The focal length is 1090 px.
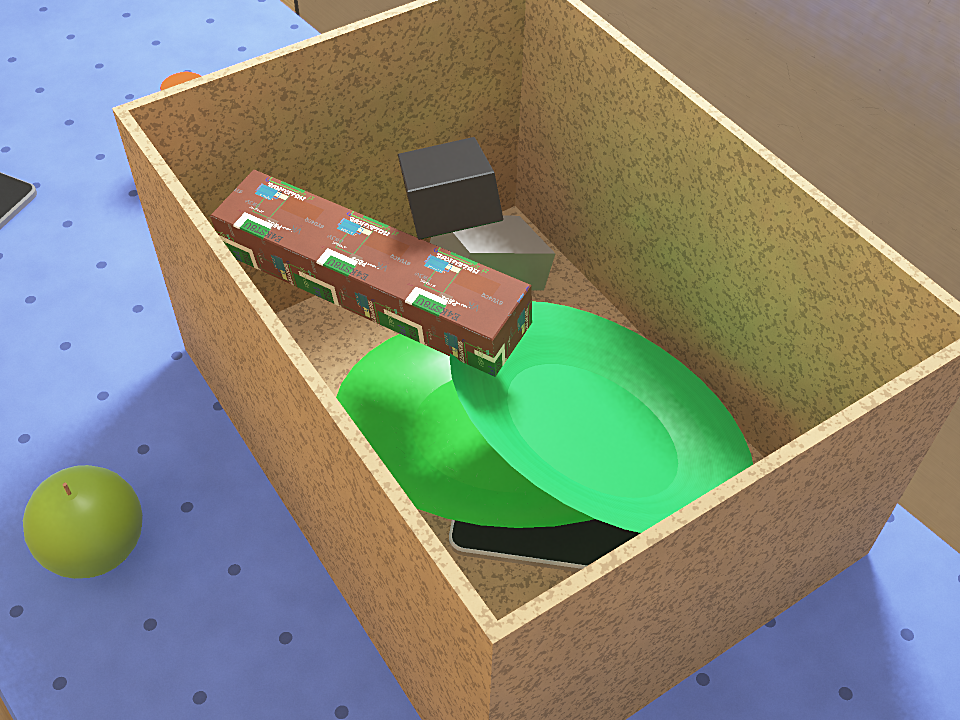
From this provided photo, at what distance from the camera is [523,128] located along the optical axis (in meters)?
0.841

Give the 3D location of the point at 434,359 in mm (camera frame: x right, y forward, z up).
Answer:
(-33, 790, 0)

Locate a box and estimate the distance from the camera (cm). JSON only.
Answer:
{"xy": [450, 188], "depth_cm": 62.8}

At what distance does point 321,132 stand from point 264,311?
0.233 metres

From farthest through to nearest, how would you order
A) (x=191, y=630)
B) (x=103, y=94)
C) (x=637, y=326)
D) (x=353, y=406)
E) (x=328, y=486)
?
(x=103, y=94)
(x=637, y=326)
(x=353, y=406)
(x=191, y=630)
(x=328, y=486)

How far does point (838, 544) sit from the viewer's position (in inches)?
25.43

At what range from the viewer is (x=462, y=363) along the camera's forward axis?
24.90 inches

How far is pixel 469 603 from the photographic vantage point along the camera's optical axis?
1.449 feet

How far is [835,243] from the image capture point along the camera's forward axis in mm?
599

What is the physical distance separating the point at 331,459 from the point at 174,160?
0.253m

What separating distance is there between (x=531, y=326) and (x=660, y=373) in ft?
0.303

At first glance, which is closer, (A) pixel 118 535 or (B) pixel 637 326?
(A) pixel 118 535

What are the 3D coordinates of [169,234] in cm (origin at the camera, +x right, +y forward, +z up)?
(-18.7, 65.7, 7.6)

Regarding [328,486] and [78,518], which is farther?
[78,518]

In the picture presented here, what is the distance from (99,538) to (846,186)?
2.322ft

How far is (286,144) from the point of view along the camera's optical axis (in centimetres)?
72.4

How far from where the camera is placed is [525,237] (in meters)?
0.827

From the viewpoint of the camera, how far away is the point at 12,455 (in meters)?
0.748
